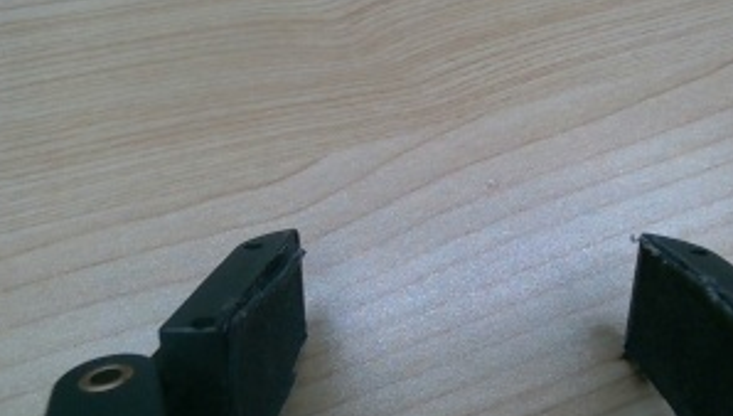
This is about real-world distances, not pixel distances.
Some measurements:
**How far off is point (348,67) from point (414,195)? No need to be exact. Reply in plain English.**
About 5 centimetres.

**I want the one farther from the camera, point (616,412) or point (220,156). Reply in plain English.**
Point (220,156).

**Checking: how far is point (650,348) from my camera right now? No need to be exact. Reply in plain English.**
I'd say 8 centimetres.

